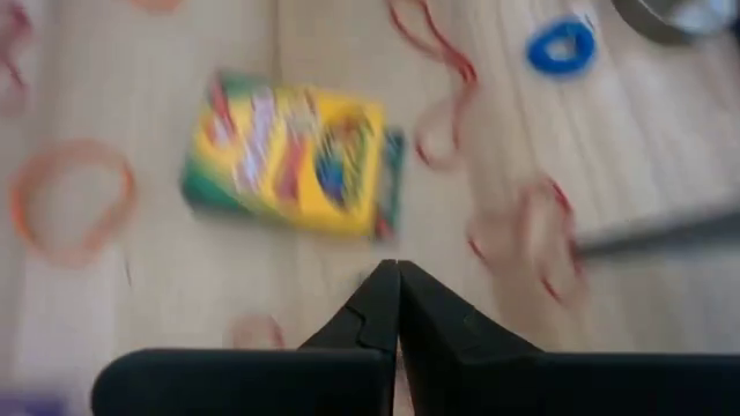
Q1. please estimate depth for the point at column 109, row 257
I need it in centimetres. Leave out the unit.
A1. 19

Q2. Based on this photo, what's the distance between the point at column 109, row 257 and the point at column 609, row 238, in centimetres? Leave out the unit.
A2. 30

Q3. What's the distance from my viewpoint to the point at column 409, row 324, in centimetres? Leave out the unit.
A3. 8

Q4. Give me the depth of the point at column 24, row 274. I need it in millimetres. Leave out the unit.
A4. 185

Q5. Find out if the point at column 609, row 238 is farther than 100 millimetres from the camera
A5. Yep

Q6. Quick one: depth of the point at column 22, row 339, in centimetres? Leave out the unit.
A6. 18

